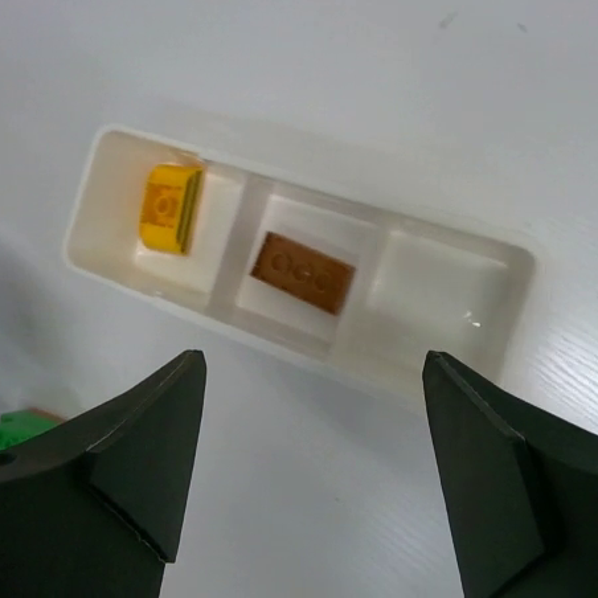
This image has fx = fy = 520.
**need width of the yellow lego
[mm]**
around 37 mm

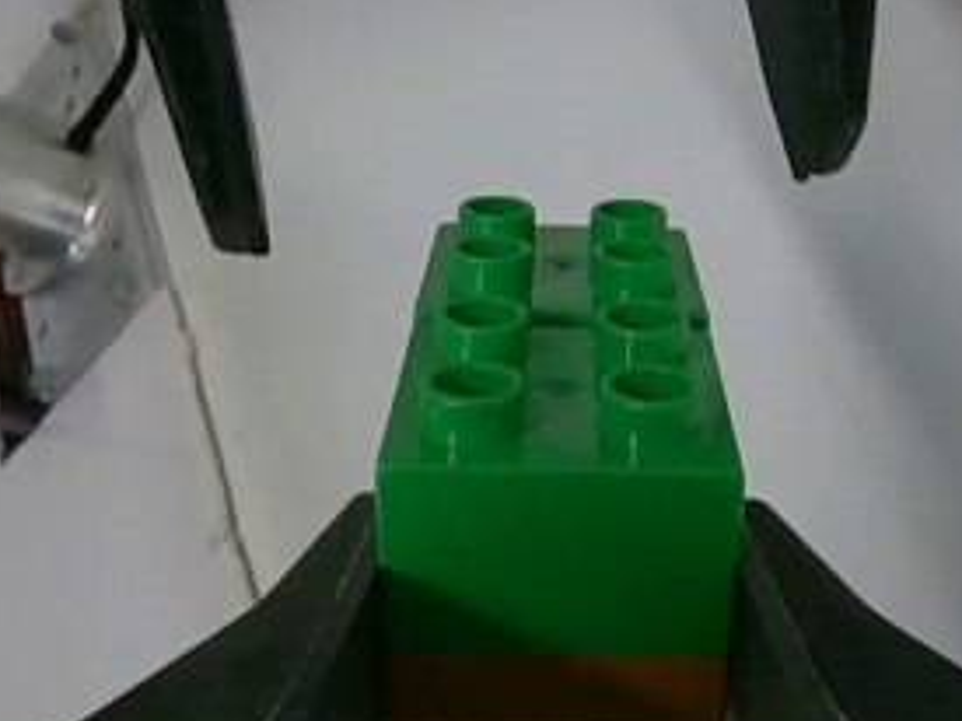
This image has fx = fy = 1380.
**need width of the green brick at <564, 484>
[mm]**
around 31 mm

